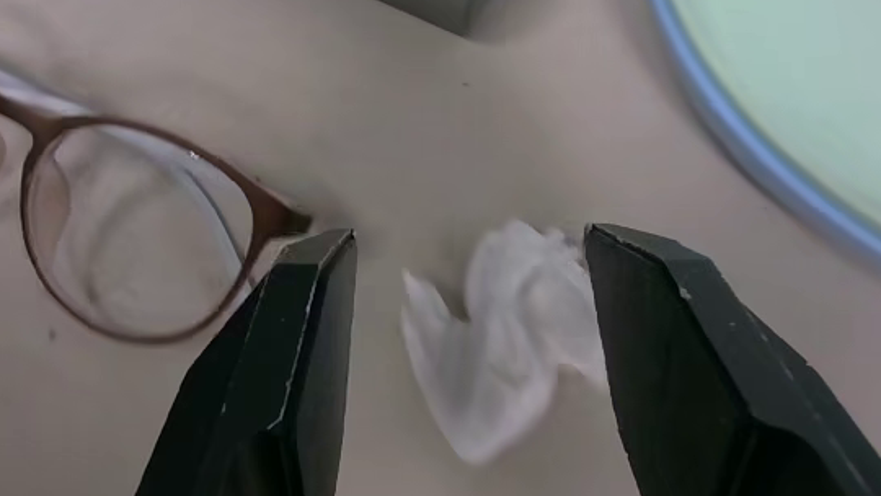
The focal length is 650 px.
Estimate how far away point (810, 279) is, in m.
0.15
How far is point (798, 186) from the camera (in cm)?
15.2
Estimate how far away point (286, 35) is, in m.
0.18
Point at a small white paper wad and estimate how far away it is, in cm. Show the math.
Pixel: (508, 336)
Opposite edges: (471, 259), (544, 414)
Apparent span = √((544 - 471)² + (414 - 259)²) = 171 px
True span ≈ 3.8 cm
Depth = focal length × true span / apparent span = 650 × 3.8 / 171 = 14.4 cm
